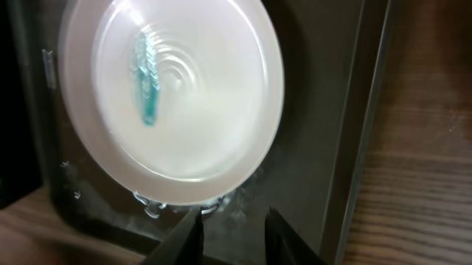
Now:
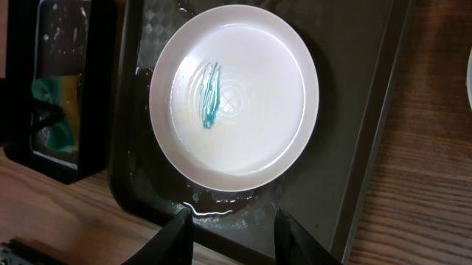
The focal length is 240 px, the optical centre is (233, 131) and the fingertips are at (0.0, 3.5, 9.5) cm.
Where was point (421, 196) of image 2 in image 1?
[427, 187]
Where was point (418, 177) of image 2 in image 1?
[423, 164]
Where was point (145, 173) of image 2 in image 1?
[91, 184]
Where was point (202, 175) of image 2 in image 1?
[154, 186]
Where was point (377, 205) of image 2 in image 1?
[372, 202]
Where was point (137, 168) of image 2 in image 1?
[80, 179]
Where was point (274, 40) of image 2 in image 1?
out of view
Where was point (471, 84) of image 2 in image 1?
out of view
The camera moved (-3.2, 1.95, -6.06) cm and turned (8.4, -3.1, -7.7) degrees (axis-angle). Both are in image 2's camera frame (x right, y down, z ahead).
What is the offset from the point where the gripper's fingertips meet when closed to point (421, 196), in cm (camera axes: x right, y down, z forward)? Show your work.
Same point in image 1: (427, 187)
Lens distortion: small
Without the rotation = (427, 187) rotated by (-8.4, 3.1, 7.7) degrees = (449, 259)
Shift in y = 259 − 196 = 63 px
Pixels from centre = 259 − 131 = 128 px
Depth = (focal length × move down − pixels from centre × move ahead) ÷ shift = (240 × 1.95 − 128 × (-6.06)) ÷ 63 = (468 − (-775.68)) ÷ 63 = 1243.68 ÷ 63 = 19.7 cm
Right of the camera ≈ 15.6 cm
Down from the camera ≈ 5.4 cm
From the fingertips = (right, down, depth) − fingertips = (15.6, 5.4, 19.7) − (0.0, 3.5, 9.5) = (15.6, 1.9, 10.2) cm
Would closing now pinch that exact spot? no
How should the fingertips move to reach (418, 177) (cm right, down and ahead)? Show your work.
Same point in image 1: (423, 164)
Lens distortion: small
Without the rotation = (423, 164) rotated by (-8.4, 3.1, 7.7) degrees = (444, 232)
Shift in y = 232 − 177 = 55 px
Pixels from centre = 232 − 131 = 101 px
Depth = (focal length × move down − pixels from centre × move ahead) ÷ shift = (240 × 1.95 − 101 × (-6.06)) ÷ 55 = (468 − (-612.06)) ÷ 55 = 1080.06 ÷ 55 = 19.6 cm
Right of the camera ≈ 15.3 cm
Down from the camera ≈ 3.8 cm
From the fingertips = (right, down, depth) − fingertips = (15.3, 3.8, 19.6) − (0.0, 3.5, 9.5) = (15.3, 0.3, 10.1) cm
Would closing now pinch that exact spot? no
